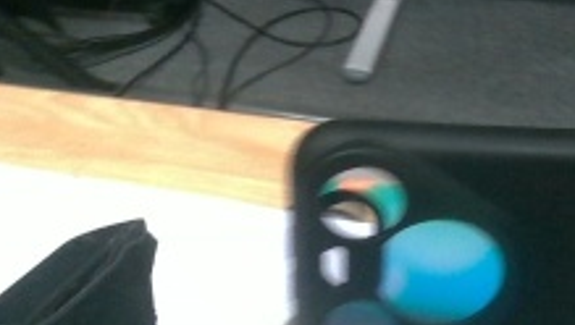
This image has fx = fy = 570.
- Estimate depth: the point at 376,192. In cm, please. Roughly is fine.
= 12
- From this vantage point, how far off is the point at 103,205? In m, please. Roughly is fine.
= 0.33
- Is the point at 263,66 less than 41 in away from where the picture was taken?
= No.
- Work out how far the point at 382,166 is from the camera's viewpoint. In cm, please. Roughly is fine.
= 12
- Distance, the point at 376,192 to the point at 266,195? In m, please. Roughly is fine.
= 0.23
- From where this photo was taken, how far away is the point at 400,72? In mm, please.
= 1428
